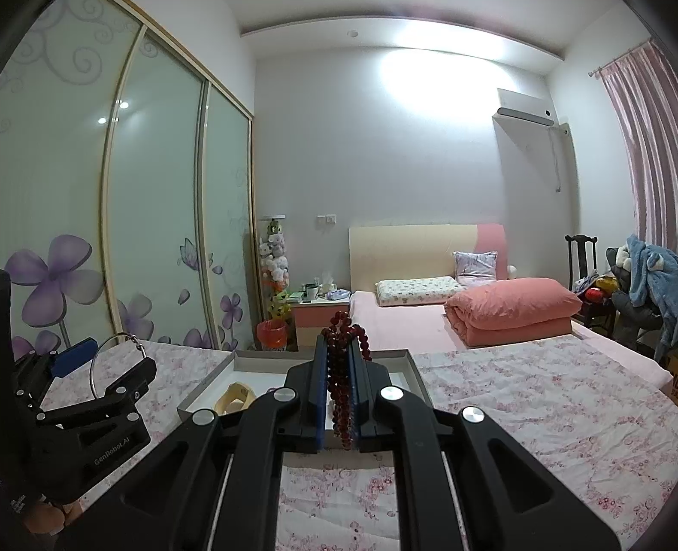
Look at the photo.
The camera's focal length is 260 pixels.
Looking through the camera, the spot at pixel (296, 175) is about 2.32 m away.
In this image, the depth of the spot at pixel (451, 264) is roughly 2.20 m.
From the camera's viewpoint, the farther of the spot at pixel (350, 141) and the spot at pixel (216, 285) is the spot at pixel (350, 141).
